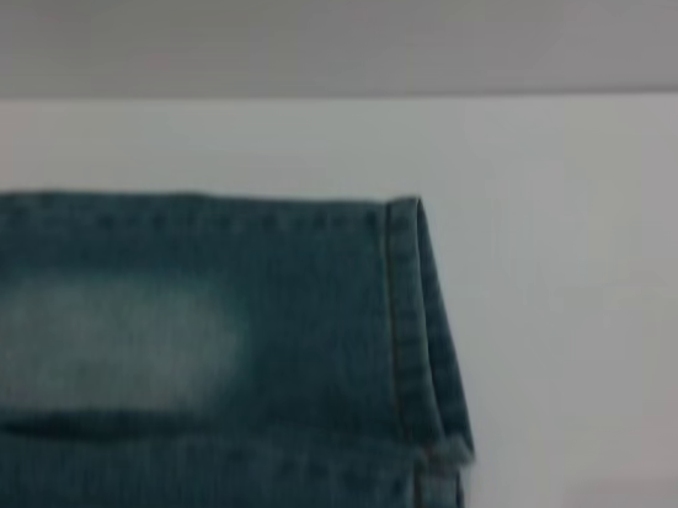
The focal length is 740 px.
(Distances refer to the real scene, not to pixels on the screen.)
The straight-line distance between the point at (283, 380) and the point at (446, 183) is 15.3cm.
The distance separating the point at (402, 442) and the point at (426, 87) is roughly 24.4cm.
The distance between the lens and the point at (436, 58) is 45.2cm.
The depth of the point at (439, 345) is 35.1cm.
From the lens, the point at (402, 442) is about 31.2cm away.
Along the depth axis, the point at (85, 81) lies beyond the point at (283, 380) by 13.9cm.
